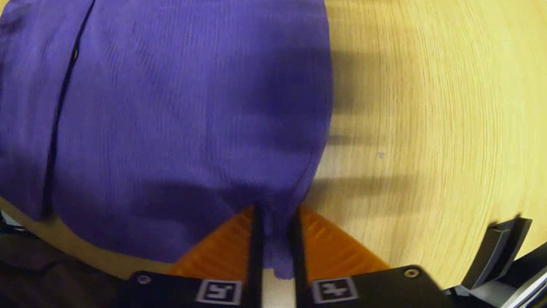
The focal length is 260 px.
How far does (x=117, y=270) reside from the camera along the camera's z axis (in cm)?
14.4

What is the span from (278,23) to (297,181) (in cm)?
10.6

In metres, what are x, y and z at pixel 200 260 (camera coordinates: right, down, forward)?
(-0.028, 0.050, 0.090)

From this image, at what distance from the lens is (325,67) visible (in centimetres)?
13.5

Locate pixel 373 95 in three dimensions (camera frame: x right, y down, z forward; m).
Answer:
(0.060, -0.038, 0.138)

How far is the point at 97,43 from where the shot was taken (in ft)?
0.430

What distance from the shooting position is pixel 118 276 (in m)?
0.144

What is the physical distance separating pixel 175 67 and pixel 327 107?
94 mm

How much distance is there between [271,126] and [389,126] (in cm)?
7.0

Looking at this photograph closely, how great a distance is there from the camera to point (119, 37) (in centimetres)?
13.2

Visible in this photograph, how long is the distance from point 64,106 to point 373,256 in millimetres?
216

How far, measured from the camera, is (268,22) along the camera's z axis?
132mm

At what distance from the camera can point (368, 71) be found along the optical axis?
13.8cm

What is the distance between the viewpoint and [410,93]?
0.451 ft

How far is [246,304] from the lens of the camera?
0.214ft

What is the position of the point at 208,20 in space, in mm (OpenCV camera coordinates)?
(-41, -93, 133)

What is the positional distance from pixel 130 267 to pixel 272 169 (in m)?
0.135
